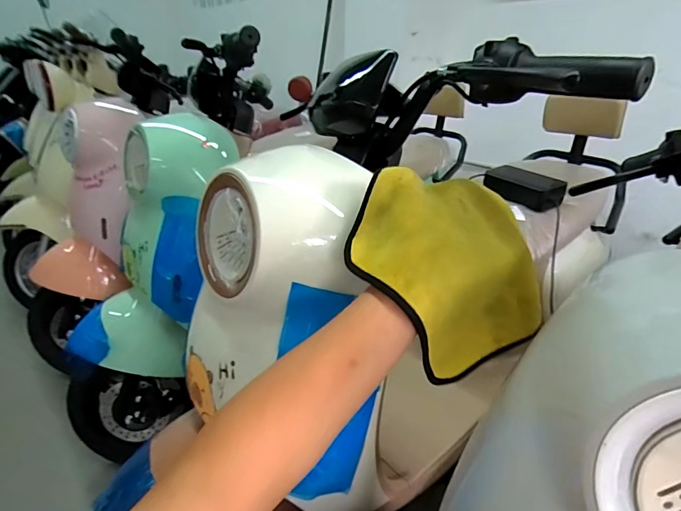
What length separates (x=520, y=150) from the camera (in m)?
2.081

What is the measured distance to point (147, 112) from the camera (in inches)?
49.72

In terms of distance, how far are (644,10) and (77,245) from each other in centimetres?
226.8

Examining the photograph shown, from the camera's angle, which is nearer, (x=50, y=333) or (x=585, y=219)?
(x=585, y=219)

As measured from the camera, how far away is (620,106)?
1.065 meters

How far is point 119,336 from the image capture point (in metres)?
1.060

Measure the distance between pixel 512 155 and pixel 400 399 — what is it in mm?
1674

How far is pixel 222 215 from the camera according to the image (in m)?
0.519

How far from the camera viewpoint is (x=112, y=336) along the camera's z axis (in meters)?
1.037

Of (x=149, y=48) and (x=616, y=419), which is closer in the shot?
(x=616, y=419)

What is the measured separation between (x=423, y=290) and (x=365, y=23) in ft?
6.530

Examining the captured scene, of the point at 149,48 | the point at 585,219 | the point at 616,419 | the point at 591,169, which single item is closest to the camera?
the point at 616,419

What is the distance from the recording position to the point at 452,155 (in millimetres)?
1510

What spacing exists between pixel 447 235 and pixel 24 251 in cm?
196.8

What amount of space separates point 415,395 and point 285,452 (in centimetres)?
63.6

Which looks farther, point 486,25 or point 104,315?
point 486,25

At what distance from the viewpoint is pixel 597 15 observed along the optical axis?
165.6 cm

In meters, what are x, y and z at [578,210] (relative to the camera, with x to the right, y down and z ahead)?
(0.577, -0.110, 0.968)

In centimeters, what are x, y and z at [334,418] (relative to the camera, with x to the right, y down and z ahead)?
(-0.5, 14.0, 34.3)

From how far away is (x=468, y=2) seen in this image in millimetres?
1803

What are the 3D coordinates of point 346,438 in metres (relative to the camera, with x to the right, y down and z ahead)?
(0.008, 0.240, 0.525)

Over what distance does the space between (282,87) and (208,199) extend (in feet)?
7.707

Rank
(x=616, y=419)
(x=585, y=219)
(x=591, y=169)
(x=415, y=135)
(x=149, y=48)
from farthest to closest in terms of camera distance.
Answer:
(x=149, y=48)
(x=415, y=135)
(x=591, y=169)
(x=585, y=219)
(x=616, y=419)
